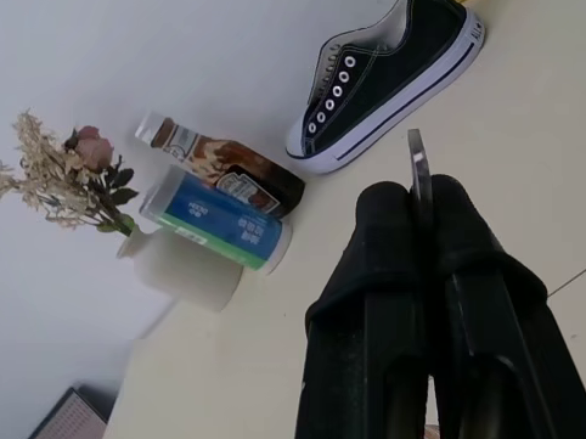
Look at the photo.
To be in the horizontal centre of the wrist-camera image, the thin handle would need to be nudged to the left.
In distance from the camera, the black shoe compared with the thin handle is farther.
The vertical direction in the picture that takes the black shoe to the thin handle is down.
